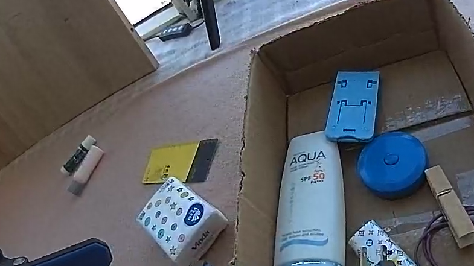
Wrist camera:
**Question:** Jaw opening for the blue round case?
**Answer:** Around 50 mm.

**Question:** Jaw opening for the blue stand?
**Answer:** Around 38 mm.

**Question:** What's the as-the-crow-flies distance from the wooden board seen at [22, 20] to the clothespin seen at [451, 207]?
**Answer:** Around 647 mm.

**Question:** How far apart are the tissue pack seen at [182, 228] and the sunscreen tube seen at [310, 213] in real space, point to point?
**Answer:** Around 113 mm.

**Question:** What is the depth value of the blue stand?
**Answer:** Around 286 mm.

